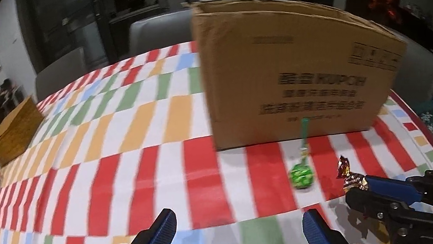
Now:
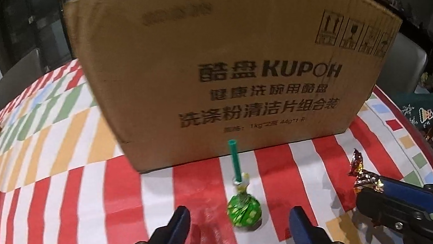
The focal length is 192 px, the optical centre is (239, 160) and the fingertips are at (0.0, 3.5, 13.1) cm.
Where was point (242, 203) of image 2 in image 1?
[303, 167]
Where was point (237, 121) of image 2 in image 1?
[297, 114]
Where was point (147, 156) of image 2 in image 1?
[231, 135]
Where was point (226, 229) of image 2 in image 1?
[287, 190]
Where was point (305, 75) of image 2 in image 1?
[342, 84]
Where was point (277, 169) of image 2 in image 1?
[321, 153]
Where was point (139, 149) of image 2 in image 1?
[226, 128]
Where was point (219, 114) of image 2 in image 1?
[286, 107]
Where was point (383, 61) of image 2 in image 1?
[395, 74]
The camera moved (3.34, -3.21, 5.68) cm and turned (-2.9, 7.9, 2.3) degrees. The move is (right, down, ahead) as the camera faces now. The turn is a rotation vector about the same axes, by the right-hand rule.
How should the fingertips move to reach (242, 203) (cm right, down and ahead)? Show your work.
Same point in image 1: (303, 167)
Lens distortion: small
With the camera's turn undone = (303, 167) rotated by (2.9, -7.9, -2.3) degrees = (275, 155)
Parallax in y = 155 - 203 = -48 px
Pixels from centre = 155 - 160 = -5 px
Depth = (focal length * move down - pixels from centre * move ahead) / parallax = (192 * (-3.21) - (-5) * 5.68) / (-48) = (-616.32 - (-28.4)) / (-48) = -587.92 / (-48) = 12.2 cm
Right of the camera = (x - centre x) * depth / focal length = (242 - 239) * 12.2 / 192 = 0.2 cm
Down from the camera = (y - centre y) * depth / focal length = (203 - 160) * 12.2 / 192 = 2.7 cm
Offset = (right, down, depth) - fingertips = (0.2, 2.7, 12.2) - (0.0, 3.5, 13.1) = (0.2, -0.8, -0.9) cm
Between the fingers? yes
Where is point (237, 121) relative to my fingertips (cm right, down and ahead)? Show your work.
Same point in image 1: (297, 114)
Lens distortion: too large to triangulate
Depth: about 13.9 cm
Right of the camera = (x - centre x) * depth / focal length = (237 - 239) * 13.9 / 192 = -0.1 cm
Down from the camera = (y - centre y) * depth / focal length = (121 - 160) * 13.9 / 192 = -2.8 cm
Offset = (right, down, depth) - fingertips = (-0.1, -2.8, 13.9) - (0.0, 3.5, 13.1) = (-0.1, -6.3, 0.8) cm
Between the fingers? no
